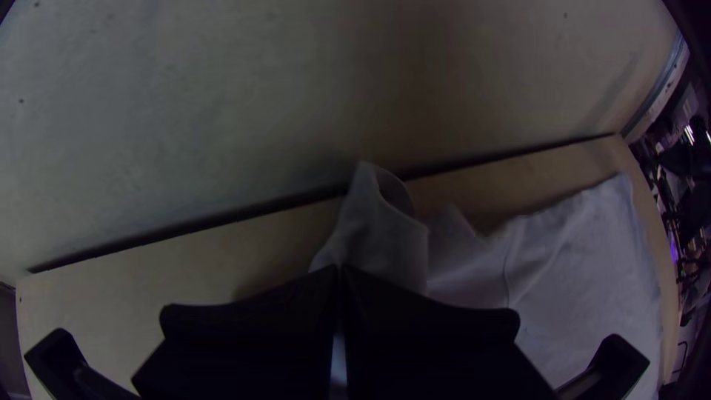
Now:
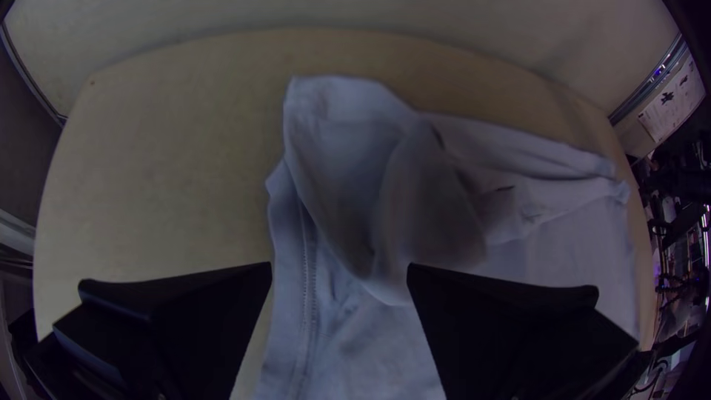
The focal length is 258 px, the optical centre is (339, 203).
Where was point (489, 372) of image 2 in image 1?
on the gripper
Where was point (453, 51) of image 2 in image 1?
[476, 172]
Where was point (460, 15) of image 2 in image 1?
[488, 110]
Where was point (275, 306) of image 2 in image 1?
out of view
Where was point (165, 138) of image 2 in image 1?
out of view
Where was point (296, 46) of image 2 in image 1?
[211, 288]
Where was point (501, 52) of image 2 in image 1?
[533, 135]
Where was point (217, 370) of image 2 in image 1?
on the gripper
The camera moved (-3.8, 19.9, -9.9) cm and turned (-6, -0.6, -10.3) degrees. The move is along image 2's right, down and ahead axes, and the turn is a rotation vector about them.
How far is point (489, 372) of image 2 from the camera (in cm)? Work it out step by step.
Same point in image 1: it moves with the camera, so can't triangulate
Depth by eye ~ 4.9 cm
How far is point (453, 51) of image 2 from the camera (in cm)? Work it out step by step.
Same point in image 1: (476, 172)
Lens distortion: too large to triangulate
Depth by eye ~ 30.3 cm
